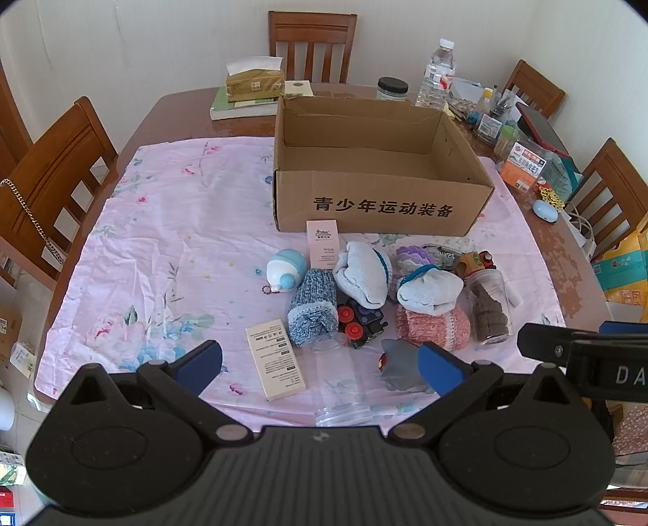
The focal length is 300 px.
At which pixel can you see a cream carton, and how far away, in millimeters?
(276, 358), 289 millimeters

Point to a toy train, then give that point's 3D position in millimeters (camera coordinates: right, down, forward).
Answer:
[363, 322], at (45, 53, 315)

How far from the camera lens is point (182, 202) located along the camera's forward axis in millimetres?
427

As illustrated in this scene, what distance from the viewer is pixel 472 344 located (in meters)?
0.334

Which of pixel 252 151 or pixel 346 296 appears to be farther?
pixel 252 151

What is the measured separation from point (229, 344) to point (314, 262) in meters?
0.135

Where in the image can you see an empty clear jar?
[340, 384]

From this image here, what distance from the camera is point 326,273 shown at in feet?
1.051

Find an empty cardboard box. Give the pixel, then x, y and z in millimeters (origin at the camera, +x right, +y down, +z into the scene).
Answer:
(381,202), at (76, -86, 366)

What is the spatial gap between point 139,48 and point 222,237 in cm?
139.2

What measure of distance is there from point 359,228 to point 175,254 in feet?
0.829

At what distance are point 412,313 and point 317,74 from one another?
1.315 meters

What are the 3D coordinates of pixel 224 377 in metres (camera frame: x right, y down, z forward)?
(-0.102, 0.113, 0.296)

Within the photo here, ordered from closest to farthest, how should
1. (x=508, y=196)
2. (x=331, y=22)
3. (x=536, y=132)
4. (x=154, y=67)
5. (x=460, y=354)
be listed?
(x=460, y=354)
(x=536, y=132)
(x=508, y=196)
(x=331, y=22)
(x=154, y=67)

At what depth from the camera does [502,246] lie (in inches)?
16.77

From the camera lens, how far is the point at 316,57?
3.710ft

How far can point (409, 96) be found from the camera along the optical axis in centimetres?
71.1

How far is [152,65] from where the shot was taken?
3.474 feet

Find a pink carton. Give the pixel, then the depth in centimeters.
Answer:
[322, 243], 36.7 centimeters

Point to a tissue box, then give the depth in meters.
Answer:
[253, 81], 0.551 meters

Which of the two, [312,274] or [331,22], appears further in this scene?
[331,22]

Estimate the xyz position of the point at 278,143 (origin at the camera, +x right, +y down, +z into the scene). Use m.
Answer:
(-0.052, -0.161, 0.350)

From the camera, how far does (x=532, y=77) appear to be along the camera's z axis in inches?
38.00
